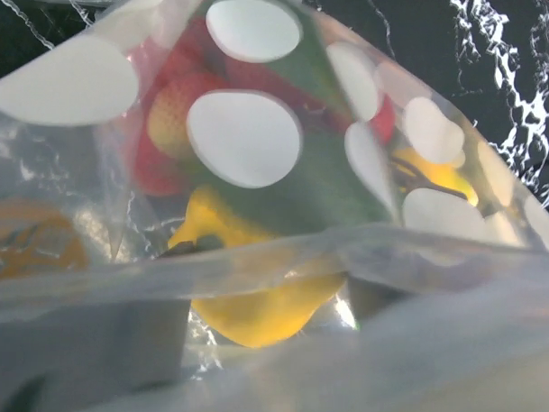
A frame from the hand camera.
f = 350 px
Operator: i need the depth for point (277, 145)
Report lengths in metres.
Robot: 0.090
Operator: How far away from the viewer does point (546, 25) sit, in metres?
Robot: 0.280
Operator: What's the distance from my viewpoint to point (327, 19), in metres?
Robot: 0.227
